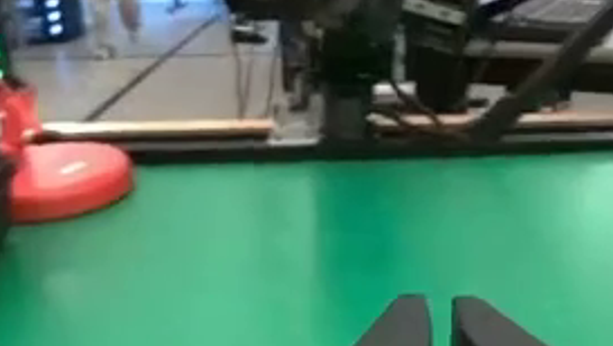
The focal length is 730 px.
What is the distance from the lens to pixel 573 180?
0.661 meters

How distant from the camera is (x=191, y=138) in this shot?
81.6 cm

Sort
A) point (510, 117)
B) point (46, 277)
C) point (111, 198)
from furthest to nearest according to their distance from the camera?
1. point (510, 117)
2. point (111, 198)
3. point (46, 277)

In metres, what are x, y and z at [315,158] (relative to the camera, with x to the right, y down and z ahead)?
(0.011, -0.014, 0.752)

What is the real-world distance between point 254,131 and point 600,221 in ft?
1.291

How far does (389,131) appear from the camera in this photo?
30.87 inches

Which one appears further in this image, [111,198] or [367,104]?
[367,104]

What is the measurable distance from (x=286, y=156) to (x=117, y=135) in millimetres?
203

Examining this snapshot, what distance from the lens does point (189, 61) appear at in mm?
5228

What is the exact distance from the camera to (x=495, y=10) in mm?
1047

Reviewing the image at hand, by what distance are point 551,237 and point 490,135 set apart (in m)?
0.225

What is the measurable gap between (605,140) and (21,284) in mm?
570

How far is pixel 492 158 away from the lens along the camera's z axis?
729mm

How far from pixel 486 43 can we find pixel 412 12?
0.472 meters

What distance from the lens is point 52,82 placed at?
487.9 centimetres

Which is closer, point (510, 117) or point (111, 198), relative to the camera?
point (111, 198)

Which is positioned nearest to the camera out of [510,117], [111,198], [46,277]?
[46,277]

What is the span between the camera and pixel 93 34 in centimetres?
546.7

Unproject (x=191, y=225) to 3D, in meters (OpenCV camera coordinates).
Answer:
(-0.092, 0.044, 0.606)

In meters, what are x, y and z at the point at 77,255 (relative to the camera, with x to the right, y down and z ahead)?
(-0.170, 0.062, 0.558)

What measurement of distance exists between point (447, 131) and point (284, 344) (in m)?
0.408

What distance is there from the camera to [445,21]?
57.7 cm
